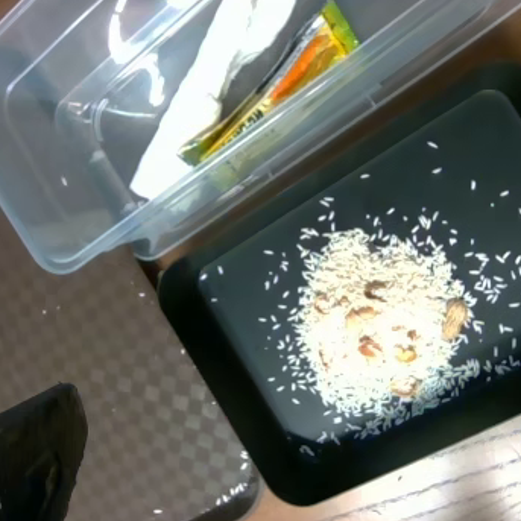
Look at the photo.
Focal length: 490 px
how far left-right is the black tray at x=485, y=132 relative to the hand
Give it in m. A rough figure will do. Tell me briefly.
Should be 0.10 metres right.

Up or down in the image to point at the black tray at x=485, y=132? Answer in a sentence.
It's up.

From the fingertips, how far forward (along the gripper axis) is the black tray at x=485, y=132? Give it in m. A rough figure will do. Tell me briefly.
Still 0.24 metres.

